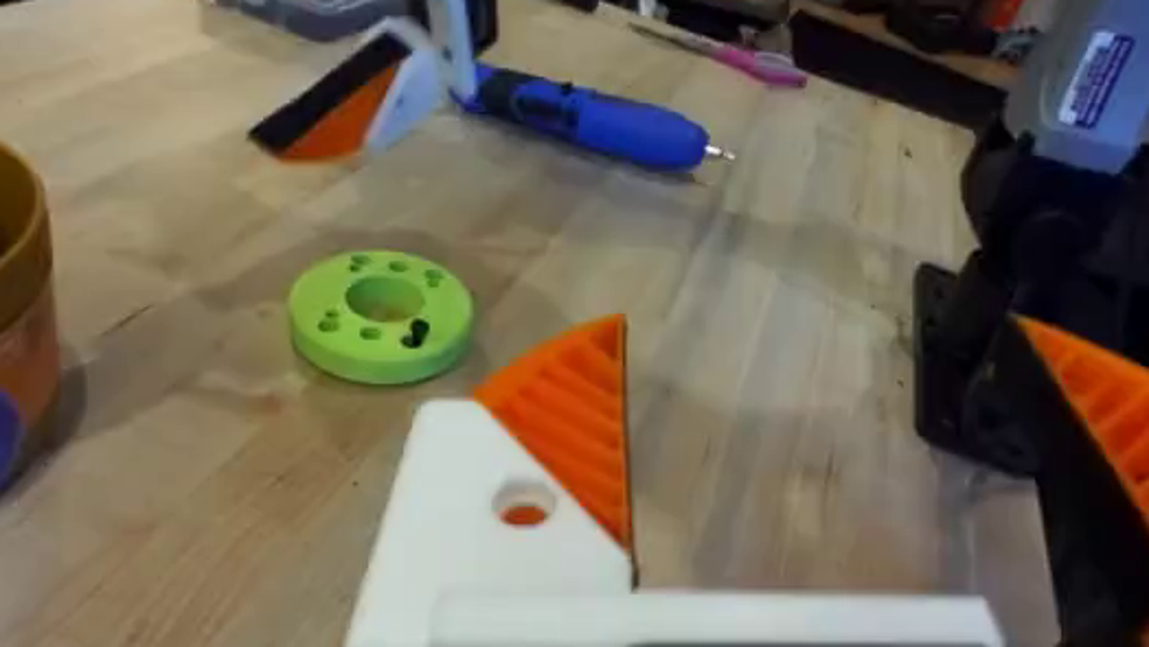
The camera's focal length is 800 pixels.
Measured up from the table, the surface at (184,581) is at 0 mm.
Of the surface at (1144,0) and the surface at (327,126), the surface at (327,126) is lower.
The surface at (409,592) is 203 mm above the table.
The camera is 273 mm above the table.
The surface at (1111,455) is 214 mm above the table.
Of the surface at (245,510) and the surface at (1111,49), the surface at (245,510) is lower.
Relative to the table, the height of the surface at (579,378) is 198 mm.
